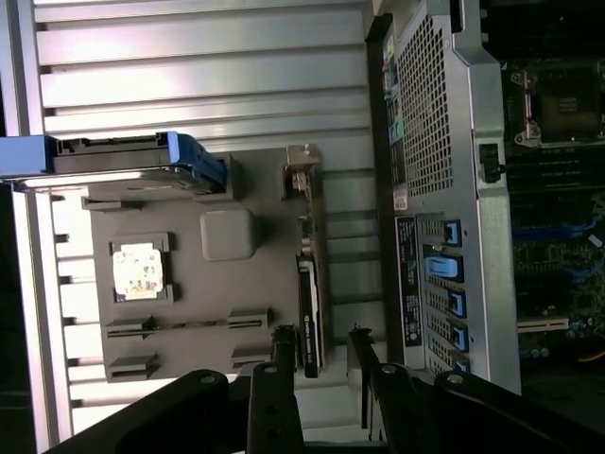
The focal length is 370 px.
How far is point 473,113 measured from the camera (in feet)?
0.60

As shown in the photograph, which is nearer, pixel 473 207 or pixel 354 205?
pixel 473 207

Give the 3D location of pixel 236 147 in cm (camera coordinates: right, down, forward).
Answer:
(-6.1, -7.9, 35.0)

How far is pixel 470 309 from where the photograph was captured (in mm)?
202

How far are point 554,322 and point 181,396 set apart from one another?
0.35 metres

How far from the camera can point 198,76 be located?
13.68 inches

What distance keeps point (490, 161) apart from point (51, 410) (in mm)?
426

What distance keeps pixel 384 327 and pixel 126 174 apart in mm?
261

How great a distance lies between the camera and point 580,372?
0.32m

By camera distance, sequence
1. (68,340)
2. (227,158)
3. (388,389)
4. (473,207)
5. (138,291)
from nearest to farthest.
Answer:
(388,389) → (473,207) → (227,158) → (138,291) → (68,340)

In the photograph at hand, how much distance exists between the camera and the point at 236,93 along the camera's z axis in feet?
1.14

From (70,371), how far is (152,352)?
0.287 feet

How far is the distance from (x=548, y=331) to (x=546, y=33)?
0.27 metres

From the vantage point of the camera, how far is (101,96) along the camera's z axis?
0.35 m

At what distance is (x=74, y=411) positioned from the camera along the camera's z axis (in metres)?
0.35

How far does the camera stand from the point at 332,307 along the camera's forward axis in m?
0.35

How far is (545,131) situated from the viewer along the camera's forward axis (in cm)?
33.3

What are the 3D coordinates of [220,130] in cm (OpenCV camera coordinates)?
(-7.6, -9.5, 34.9)

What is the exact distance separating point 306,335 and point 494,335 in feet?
0.42

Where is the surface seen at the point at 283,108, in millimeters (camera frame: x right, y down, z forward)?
(-17, -116, 349)

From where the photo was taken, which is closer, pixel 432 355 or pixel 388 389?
pixel 388 389

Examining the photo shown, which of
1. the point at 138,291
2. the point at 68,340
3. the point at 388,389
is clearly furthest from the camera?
the point at 68,340

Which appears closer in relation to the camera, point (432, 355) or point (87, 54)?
point (432, 355)
